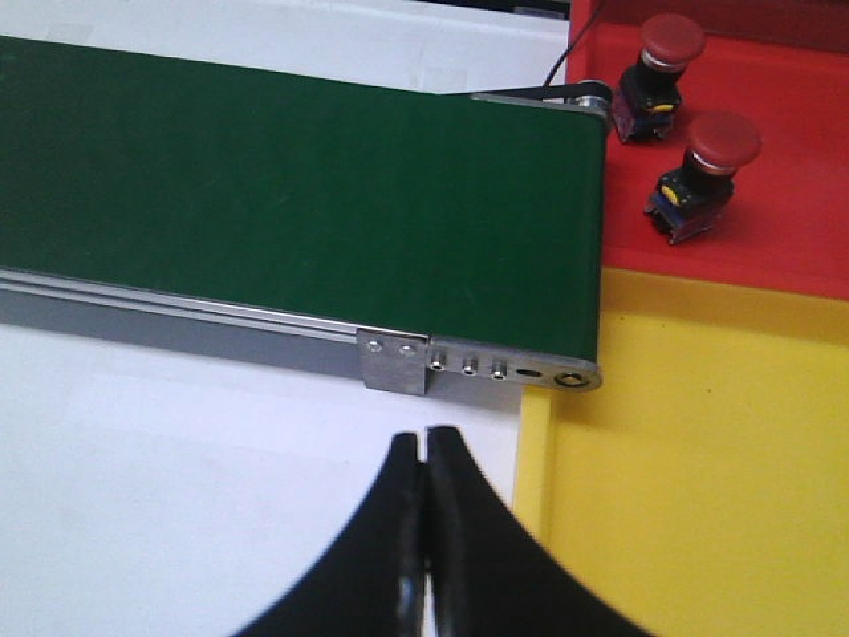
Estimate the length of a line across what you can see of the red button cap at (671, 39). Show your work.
True size ≈ 3.6 cm
Endpoints: (642, 39), (705, 39)
Size in the image = 705 − 642 = 63 px
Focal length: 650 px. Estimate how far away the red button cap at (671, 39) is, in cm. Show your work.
Depth = focal length × true size / size in the image = 650 × 3.6 / 63 = 37.1 cm
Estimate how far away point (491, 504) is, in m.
0.09
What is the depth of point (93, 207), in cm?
33.0
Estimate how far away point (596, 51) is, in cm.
48.8
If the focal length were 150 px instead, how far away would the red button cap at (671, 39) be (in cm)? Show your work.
Depth = focal length × true size / size in the image = 150 × 3.6 / 63 = 8.6 cm
